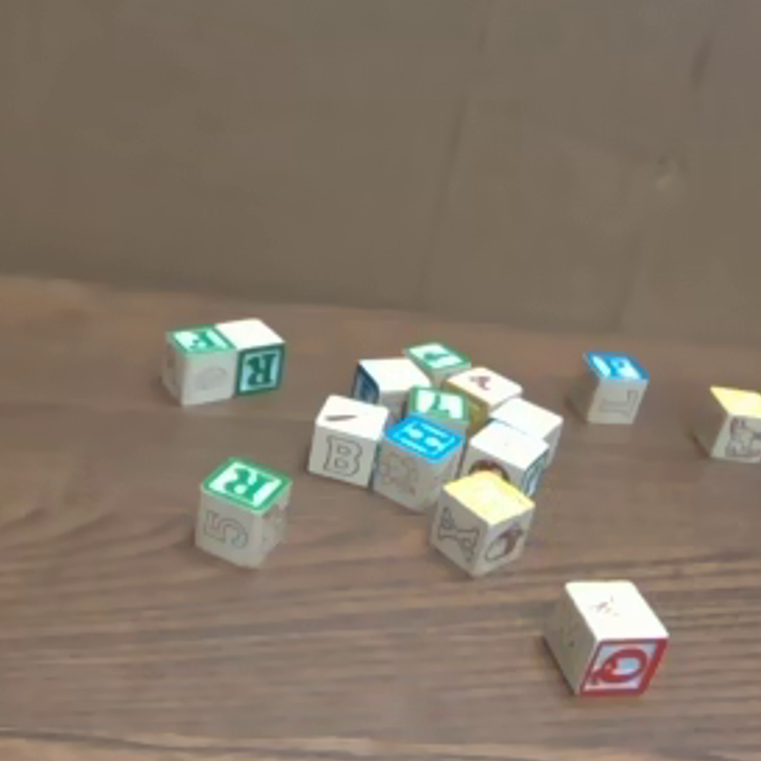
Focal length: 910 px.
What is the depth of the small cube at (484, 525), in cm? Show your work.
Real span ≈ 4.4 cm
Opposite edges: (441, 492), (519, 551)
Span in pixels = √((519 − 441)² + (551 − 492)²) = 98 px
Distance from the camera = focal length × real span / span in pixels = 910 × 4.4 / 98 = 40.9 cm
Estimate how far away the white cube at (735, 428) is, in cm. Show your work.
Real span ≈ 3.7 cm
Opposite edges: (732, 457), (741, 391)
Span in pixels = √((741 − 732)² + (457 − 391)²) = 67 px
Distance from the camera = focal length × real span / span in pixels = 910 × 3.7 / 67 = 50.3 cm
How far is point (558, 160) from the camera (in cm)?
59.2
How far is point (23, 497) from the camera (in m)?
0.397
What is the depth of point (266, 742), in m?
0.302
